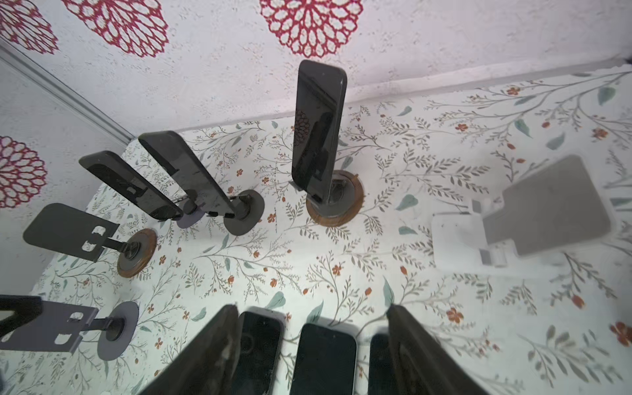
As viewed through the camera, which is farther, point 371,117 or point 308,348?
point 371,117

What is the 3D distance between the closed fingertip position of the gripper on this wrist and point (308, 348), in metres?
0.21

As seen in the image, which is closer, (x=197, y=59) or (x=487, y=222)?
(x=487, y=222)

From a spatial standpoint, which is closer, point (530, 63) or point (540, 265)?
point (540, 265)

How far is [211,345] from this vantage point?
71 mm

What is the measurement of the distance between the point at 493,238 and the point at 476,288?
62 millimetres

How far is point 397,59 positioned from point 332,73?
25.4cm

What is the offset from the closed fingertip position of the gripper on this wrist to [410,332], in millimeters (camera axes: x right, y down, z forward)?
(34, -6, -19)

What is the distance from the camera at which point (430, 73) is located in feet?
1.33

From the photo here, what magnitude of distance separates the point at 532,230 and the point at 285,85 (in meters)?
0.46

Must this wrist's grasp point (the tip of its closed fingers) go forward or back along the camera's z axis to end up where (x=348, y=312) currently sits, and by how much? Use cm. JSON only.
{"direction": "forward", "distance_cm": 18.0}

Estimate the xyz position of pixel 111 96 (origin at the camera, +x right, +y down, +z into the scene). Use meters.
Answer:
(-0.566, -0.250, 0.615)

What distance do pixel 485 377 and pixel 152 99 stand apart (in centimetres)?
81.5

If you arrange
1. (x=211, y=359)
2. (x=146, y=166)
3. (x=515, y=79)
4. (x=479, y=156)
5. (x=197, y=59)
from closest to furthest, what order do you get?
(x=211, y=359)
(x=479, y=156)
(x=515, y=79)
(x=197, y=59)
(x=146, y=166)

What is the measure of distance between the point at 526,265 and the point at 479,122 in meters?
0.20

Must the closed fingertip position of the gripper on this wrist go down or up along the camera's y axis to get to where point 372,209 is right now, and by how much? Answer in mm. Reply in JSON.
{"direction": "up", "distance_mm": 27}

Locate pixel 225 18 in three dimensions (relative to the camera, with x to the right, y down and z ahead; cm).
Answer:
(-15.8, -28.9, 39.4)

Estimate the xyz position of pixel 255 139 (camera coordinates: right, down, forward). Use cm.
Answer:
(-13.0, -10.9, 49.5)

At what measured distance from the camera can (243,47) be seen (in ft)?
1.41

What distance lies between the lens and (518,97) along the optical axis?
12.89 inches

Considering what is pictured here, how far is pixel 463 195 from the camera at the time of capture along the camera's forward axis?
291 millimetres

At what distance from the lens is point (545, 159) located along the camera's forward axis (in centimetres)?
27.7

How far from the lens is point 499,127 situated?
1.036 feet

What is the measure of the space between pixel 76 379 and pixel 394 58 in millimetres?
745

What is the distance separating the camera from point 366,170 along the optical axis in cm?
35.9

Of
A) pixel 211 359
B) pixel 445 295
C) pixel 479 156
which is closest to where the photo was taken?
pixel 211 359

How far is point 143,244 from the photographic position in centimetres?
44.9
